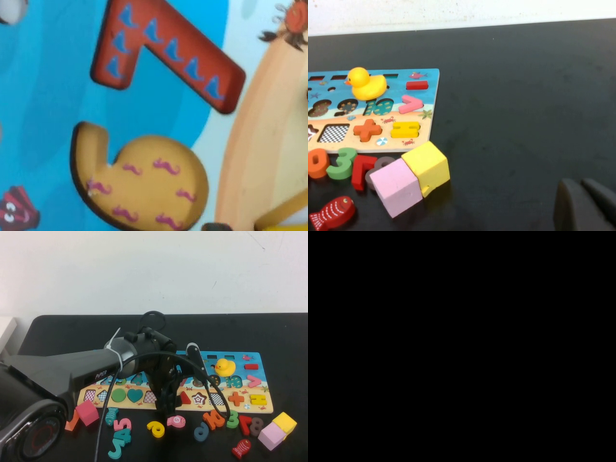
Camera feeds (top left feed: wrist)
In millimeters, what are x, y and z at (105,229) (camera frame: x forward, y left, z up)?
(135, 13, -31)

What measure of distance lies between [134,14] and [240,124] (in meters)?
0.037

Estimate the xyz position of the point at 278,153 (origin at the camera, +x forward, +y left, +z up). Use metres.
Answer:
(0.122, -0.030, -0.009)

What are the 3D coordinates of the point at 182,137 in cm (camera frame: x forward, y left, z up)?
(12.6, -0.7, -0.6)

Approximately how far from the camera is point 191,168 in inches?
5.04

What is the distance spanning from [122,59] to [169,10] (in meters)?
0.017

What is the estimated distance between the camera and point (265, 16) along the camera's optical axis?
0.384 ft

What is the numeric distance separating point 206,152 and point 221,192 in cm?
1.1

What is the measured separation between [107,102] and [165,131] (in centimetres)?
1.7

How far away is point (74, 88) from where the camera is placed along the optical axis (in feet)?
0.425

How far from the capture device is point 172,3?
12.1 centimetres

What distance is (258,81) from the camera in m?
0.120

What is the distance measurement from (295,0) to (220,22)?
1.7 centimetres

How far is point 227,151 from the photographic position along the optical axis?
0.408 ft

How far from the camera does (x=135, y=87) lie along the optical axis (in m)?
0.126

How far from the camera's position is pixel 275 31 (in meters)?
0.117

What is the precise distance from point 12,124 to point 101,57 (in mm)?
31

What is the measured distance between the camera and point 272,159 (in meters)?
0.122
